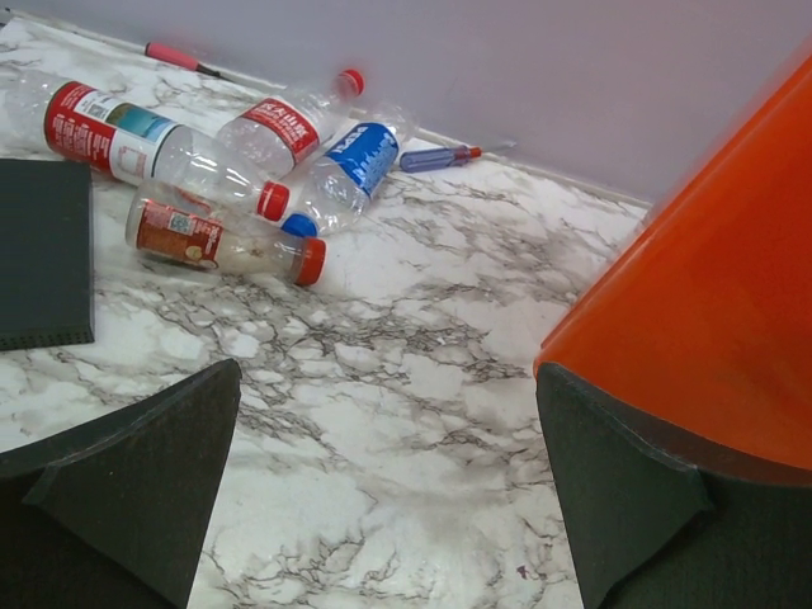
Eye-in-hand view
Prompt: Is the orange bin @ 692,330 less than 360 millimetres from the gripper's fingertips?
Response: Yes.

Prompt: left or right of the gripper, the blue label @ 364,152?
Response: left

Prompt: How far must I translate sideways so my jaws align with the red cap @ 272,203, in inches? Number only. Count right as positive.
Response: -4.4

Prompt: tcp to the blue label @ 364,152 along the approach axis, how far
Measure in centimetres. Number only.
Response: 36.1

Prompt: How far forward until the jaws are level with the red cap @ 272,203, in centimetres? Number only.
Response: 26.5

